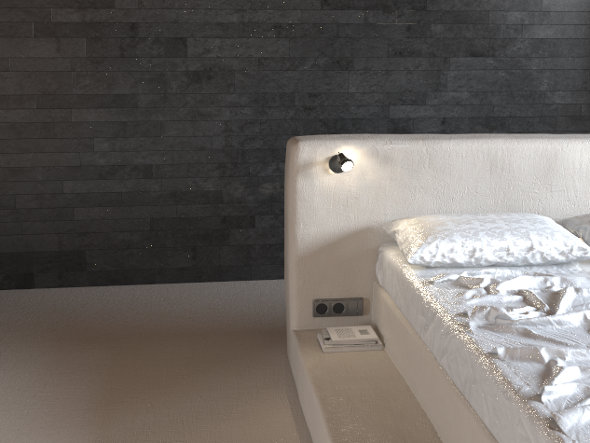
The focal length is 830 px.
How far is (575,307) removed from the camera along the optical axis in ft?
9.98

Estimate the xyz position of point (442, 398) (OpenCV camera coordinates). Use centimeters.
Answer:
(52, 62, 293)

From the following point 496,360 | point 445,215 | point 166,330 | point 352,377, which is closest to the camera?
point 496,360

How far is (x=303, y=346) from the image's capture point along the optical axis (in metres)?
3.77

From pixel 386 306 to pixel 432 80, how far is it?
2.09 meters

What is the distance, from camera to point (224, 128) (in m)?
5.15

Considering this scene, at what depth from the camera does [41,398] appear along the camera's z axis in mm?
3693

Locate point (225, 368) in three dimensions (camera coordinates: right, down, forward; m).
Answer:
(-0.34, 0.71, 4.03)

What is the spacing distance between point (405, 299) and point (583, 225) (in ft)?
3.37

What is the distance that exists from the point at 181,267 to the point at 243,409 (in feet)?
6.08

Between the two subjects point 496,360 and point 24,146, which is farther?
point 24,146

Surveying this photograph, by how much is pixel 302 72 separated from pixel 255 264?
127 cm

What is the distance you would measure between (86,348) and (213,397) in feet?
2.97

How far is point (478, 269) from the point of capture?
3512 mm

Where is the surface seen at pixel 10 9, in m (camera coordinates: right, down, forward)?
(-1.67, -1.24, 4.79)

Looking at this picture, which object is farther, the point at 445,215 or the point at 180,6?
the point at 180,6

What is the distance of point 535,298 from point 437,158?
1.01 m

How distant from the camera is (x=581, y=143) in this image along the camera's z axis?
3.96m

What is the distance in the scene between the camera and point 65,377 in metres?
3.92

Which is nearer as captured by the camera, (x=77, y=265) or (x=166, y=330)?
(x=166, y=330)

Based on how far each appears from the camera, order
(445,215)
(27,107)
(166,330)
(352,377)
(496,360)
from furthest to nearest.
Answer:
(27,107)
(166,330)
(445,215)
(352,377)
(496,360)

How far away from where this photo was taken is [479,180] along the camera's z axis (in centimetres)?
393

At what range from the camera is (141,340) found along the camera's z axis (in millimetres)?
4369
